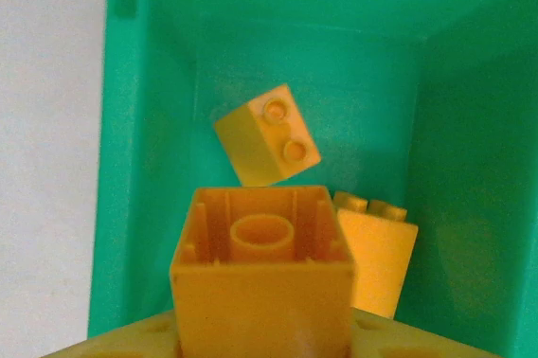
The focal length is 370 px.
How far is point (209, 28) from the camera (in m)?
0.158
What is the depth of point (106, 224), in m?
0.091
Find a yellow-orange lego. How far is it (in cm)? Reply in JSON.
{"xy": [268, 143], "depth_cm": 12.8}
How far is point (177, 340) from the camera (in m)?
0.074
